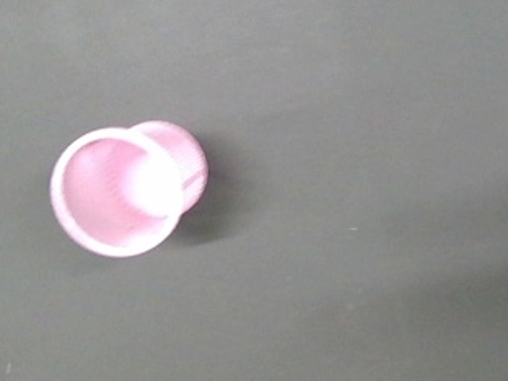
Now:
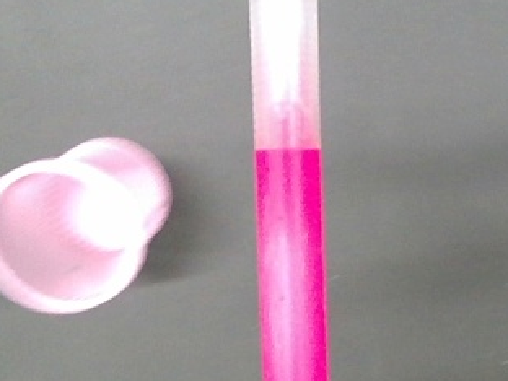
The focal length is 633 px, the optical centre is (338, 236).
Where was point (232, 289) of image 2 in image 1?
[265, 245]
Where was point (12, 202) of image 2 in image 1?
[77, 172]
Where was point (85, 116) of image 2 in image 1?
[133, 104]
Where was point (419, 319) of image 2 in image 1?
[433, 262]
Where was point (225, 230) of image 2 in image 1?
[256, 193]
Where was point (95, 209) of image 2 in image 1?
[146, 182]
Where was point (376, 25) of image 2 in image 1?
[369, 2]
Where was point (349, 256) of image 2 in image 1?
[365, 208]
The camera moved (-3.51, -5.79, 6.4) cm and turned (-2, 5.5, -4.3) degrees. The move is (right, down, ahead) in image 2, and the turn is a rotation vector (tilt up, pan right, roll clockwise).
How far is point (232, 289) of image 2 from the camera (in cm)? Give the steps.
Same point in image 1: (265, 245)
Lens distortion: small
Without the rotation = (265, 245) rotated by (2, -5.5, 4.3) degrees = (203, 215)
Shift in y = 215 - 289 = -74 px
Pixels from centre = 215 - 236 = -21 px
Depth = (focal length · move down - pixels from centre · move ahead) / shift = (633 · (-5.79) - (-21) · 6.4) / (-74) = (-3665.07 - (-134.4)) / (-74) = -3530.67 / (-74) = 47.7 cm
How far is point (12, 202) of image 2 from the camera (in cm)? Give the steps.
Same point in image 1: (77, 172)
Lens distortion: small
Without the rotation = (77, 172) rotated by (2, -5.5, 4.3) degrees = (8, 123)
Shift in y = 123 - 202 = -79 px
Pixels from centre = 123 - 236 = -113 px
Depth = (focal length · move down - pixels from centre · move ahead) / shift = (633 · (-5.79) - (-113) · 6.4) / (-79) = (-3665.07 - (-723.2)) / (-79) = -2941.87 / (-79) = 37.2 cm
